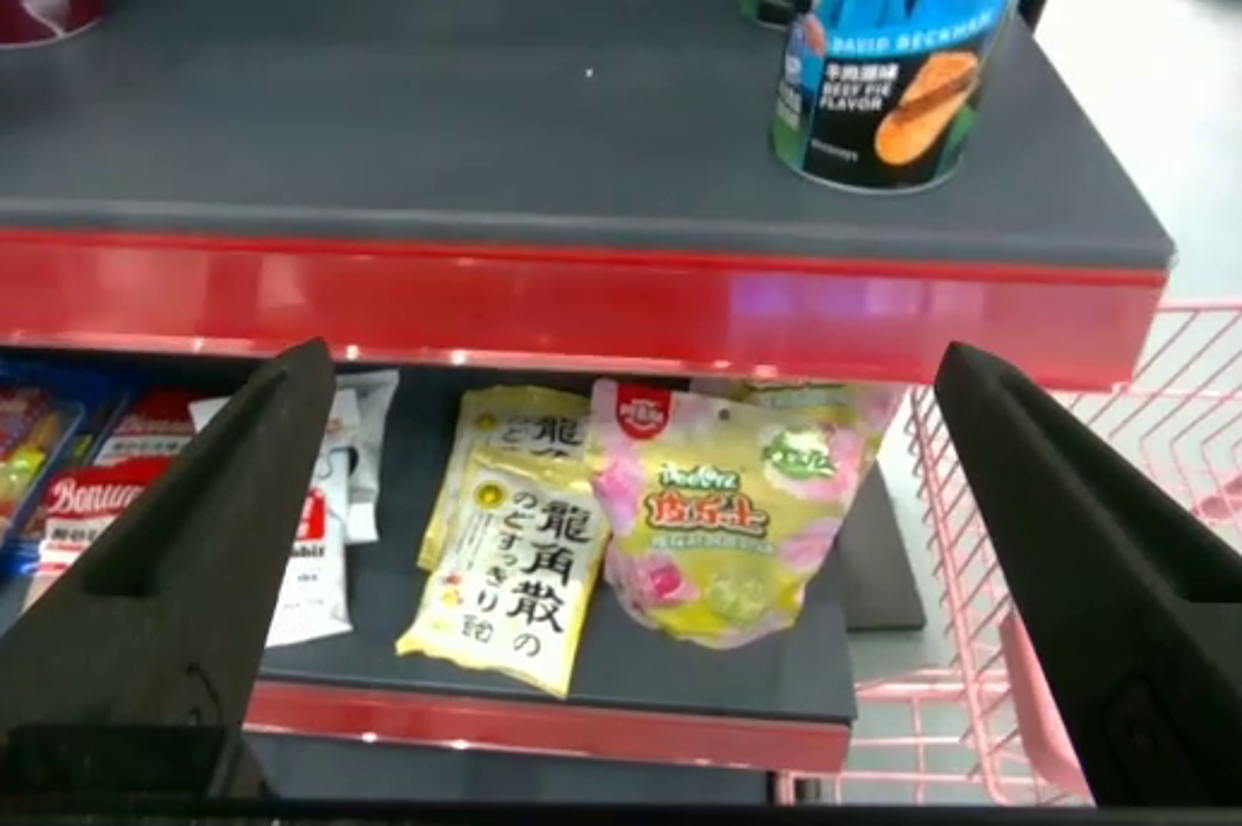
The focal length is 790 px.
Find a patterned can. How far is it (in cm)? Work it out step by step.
Pixel: (890, 70)
Edge pixels: (797, 29), (973, 92)
Span in the image = √((973 − 797)² + (92 − 29)²) = 187 px
Physical span ≈ 5.6 cm
Depth = focal length × physical span ÷ span in the image = 790 × 5.6 ÷ 187 = 23.7 cm
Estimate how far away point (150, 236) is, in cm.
26.3
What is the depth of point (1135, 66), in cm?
215.6
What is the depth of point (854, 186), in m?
0.260
